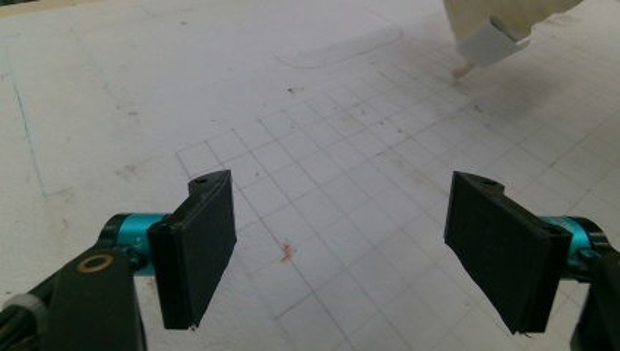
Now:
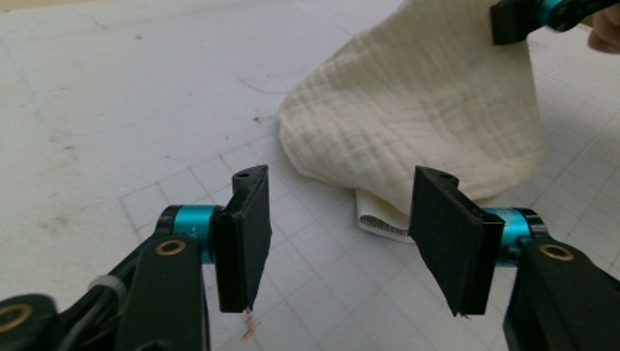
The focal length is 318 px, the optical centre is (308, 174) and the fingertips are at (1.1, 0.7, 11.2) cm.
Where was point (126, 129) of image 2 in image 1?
[178, 98]
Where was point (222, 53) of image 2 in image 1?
[258, 34]
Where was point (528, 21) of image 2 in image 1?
out of view
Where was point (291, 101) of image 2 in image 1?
[321, 75]
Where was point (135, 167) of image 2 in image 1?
[186, 128]
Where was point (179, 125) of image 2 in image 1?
[222, 95]
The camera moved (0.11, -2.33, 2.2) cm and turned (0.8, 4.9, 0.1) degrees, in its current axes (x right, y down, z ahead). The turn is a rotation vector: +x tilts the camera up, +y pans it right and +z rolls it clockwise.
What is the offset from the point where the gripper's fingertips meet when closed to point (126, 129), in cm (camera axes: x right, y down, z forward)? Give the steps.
Same point in image 1: (178, 98)
Lens distortion: small
Corrected for the turn = (178, 98) rotated by (-0.8, -4.9, -0.1) degrees = (145, 100)
Disparity in y = 100 − 129 = -29 px
Pixels from centre = 100 − 174 = -74 px
Depth = (focal length × move down − pixels from centre × move ahead) ÷ disparity = (318 × (-2.33) − (-74) × 2.2) ÷ (-29) = (-740.94 − (-162.8)) ÷ (-29) = -578.14 ÷ (-29) = 19.9 cm
Right of the camera = (x − centre x) × depth ÷ focal length = (126 − 308) × 19.9 ÷ 318 = -11.4 cm
Down from the camera = (y − centre y) × depth ÷ focal length = (129 − 174) × 19.9 ÷ 318 = -2.8 cm
Offset = (right, down, depth) − fingertips = (-11.4, -2.8, 19.9) − (1.1, 0.7, 11.2) = (-12.5, -3.5, 8.7) cm
Between the fingers? no
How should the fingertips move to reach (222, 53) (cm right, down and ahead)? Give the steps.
Same point in image 1: (258, 34)
Lens distortion: small
Corrected for the turn = (258, 34) rotated by (-0.8, -4.9, -0.1) degrees = (230, 37)
Disparity in y = 37 − 53 = -16 px
Pixels from centre = 37 − 174 = -137 px
Depth = (focal length × move down − pixels from centre × move ahead) ÷ disparity = (318 × (-2.33) − (-137) × 2.2) ÷ (-16) = (-740.94 − (-301.4)) ÷ (-16) = -439.54 ÷ (-16) = 27.5 cm
Right of the camera = (x − centre x) × depth ÷ focal length = (222 − 308) × 27.5 ÷ 318 = -7.4 cm
Down from the camera = (y − centre y) × depth ÷ focal length = (53 − 174) × 27.5 ÷ 318 = -10.5 cm
Offset = (right, down, depth) − fingertips = (-7.4, -10.5, 27.5) − (1.1, 0.7, 11.2) = (-8.5, -11.2, 16.3) cm
Between the fingers? no
